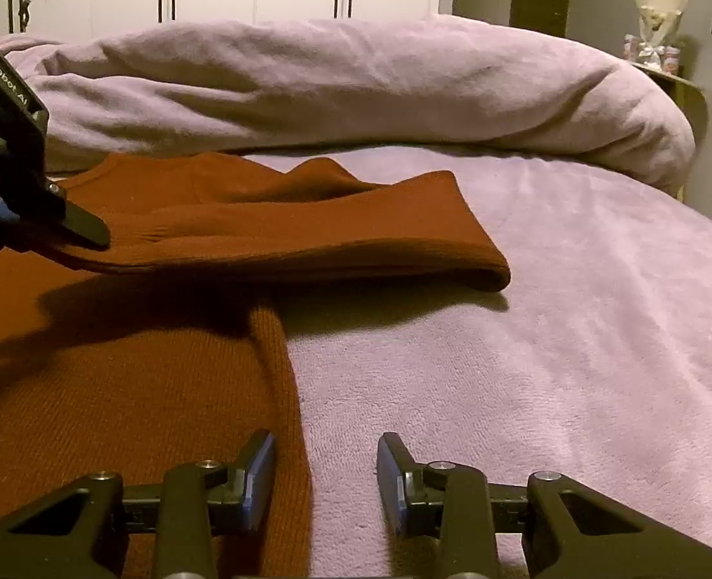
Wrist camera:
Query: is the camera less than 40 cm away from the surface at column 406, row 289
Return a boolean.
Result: True
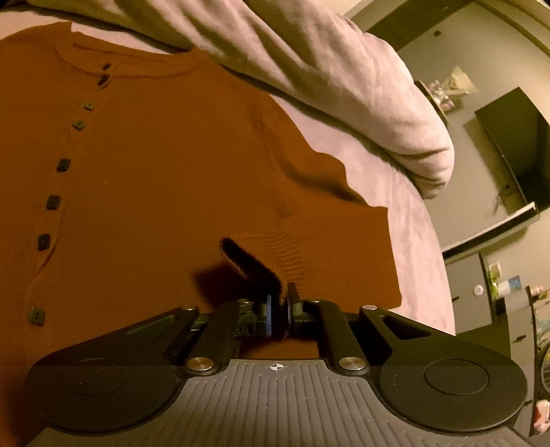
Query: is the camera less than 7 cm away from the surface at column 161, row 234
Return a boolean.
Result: False
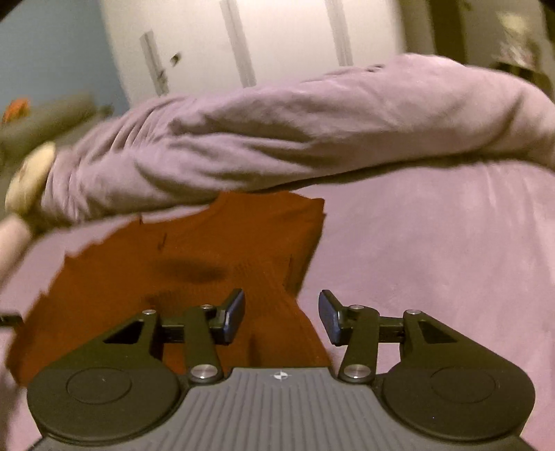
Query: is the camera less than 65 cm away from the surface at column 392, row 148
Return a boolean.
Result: True
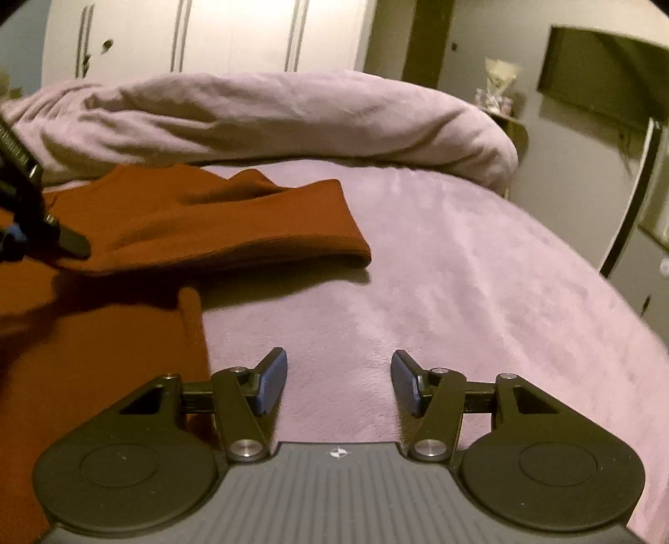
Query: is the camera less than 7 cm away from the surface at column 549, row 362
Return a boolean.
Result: False
